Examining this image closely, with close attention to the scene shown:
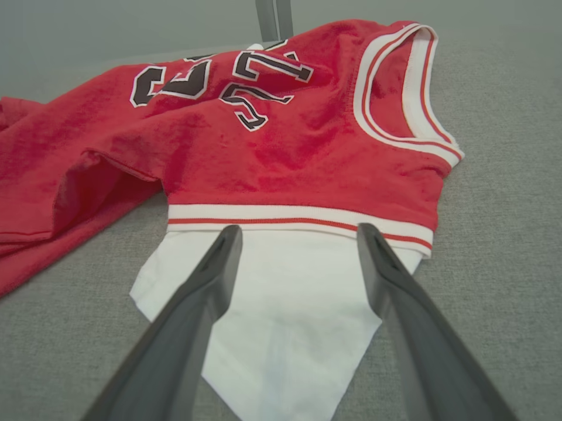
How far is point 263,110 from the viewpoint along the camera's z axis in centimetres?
23.1

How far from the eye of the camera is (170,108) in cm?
22.6

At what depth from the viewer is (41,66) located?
2.455ft

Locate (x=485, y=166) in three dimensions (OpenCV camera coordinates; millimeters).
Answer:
(144, -31, 196)

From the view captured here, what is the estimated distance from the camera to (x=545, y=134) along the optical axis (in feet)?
0.688

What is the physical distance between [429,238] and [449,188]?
0.157ft

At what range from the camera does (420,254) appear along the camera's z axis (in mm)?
160

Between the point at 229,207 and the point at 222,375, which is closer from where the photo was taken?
the point at 222,375

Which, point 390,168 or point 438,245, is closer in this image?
point 438,245

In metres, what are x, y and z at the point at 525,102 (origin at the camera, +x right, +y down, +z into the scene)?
(0.211, -0.094, 0.236)

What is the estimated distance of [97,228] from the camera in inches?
7.85

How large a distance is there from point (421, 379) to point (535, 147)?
230mm

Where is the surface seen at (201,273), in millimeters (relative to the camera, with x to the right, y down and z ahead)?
(-23, 18, 83)

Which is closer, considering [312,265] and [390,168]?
[312,265]

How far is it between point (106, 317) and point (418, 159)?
21.9cm

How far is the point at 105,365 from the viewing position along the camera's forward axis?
158 millimetres

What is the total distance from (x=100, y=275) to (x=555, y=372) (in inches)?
9.94

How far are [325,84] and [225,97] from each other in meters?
0.083

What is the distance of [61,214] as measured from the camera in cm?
18.6

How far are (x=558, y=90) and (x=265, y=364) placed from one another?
336 mm

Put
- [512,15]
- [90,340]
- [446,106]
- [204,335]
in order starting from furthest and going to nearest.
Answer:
[512,15] > [446,106] > [90,340] > [204,335]

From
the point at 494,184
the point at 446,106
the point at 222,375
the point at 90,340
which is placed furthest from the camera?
the point at 446,106

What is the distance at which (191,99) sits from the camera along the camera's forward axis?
8.95 inches
